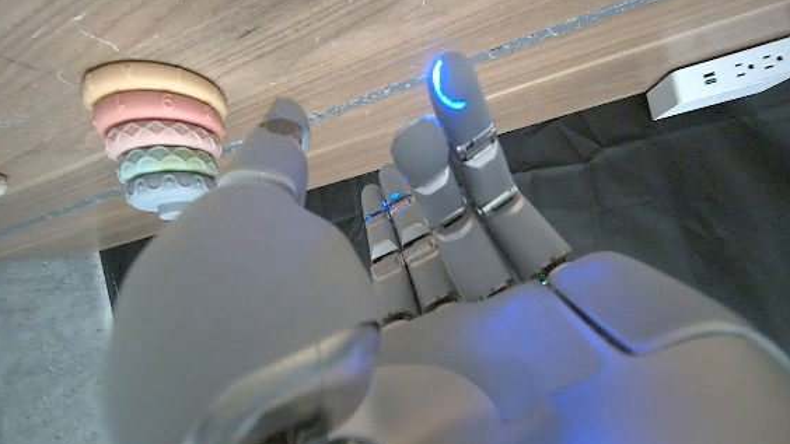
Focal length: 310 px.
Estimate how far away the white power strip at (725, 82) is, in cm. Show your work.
True size ≈ 5.6 cm
Edge pixels: (718, 57), (730, 99)
Apparent size = √((730 - 718)² + (99 - 57)²) = 44 px
Depth = focal length · true size / apparent size = 310 · 5.6 / 44 = 39.5 cm
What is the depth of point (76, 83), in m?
0.224
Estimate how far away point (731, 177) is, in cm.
46.5
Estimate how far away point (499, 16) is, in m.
0.250
